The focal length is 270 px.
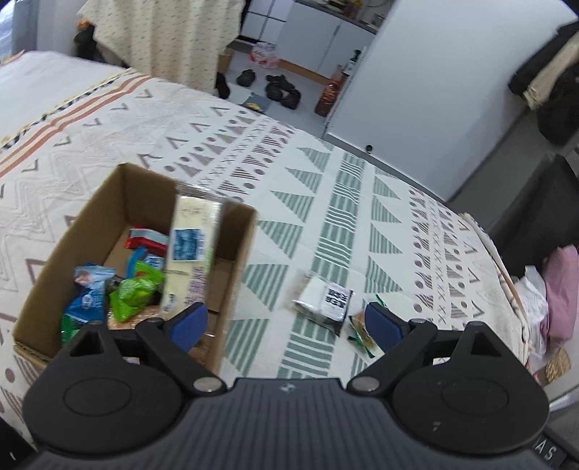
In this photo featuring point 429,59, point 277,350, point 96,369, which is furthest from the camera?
point 429,59

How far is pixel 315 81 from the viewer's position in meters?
2.285

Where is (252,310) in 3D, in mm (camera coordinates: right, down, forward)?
(-38, 78, 294)

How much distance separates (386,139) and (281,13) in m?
2.167

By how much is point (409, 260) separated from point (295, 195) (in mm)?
230

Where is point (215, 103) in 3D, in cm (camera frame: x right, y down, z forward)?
(-16.9, -32.4, 56.5)

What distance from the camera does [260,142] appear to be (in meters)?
0.521

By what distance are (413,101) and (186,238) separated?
1.493 metres

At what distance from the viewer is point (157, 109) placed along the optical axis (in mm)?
487

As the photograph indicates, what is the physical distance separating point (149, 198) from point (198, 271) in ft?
0.351

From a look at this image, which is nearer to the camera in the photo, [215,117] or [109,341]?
[109,341]

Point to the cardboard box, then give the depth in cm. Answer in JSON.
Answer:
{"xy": [232, 235], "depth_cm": 27.8}

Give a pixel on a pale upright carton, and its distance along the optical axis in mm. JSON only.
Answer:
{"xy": [190, 249], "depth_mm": 220}

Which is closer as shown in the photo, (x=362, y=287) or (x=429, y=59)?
(x=362, y=287)

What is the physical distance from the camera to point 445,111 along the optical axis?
1.192 metres

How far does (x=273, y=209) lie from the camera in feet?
1.337

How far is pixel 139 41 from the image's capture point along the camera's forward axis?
0.542 m

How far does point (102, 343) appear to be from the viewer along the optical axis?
6.8cm

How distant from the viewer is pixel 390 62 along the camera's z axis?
1.119 meters
